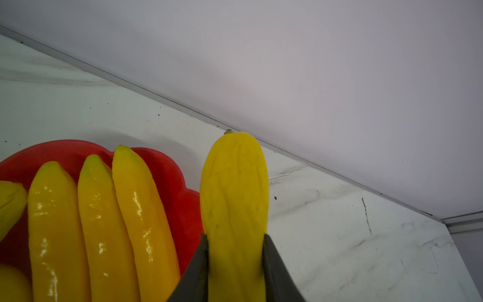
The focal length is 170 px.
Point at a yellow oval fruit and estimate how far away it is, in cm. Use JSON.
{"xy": [234, 190], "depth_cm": 8.7}
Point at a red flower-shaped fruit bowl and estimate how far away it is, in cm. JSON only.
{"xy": [69, 152], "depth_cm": 17.0}
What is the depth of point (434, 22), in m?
0.185
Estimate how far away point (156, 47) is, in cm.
26.5
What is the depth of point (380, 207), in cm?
37.2
